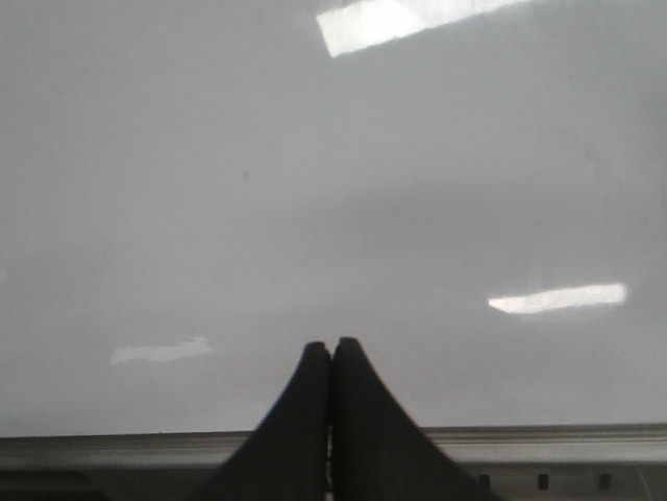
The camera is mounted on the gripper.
Please determine whether the spot at pixel (646,306) is closer to the camera than the spot at pixel (437,482).
Answer: No.
Please determine whether the spot at pixel (436,120) is closer to the camera than the spot at pixel (71,183).
Answer: Yes.
Please determine whether the spot at pixel (532,463) is closer to the camera than the spot at pixel (146,314).
Answer: Yes.
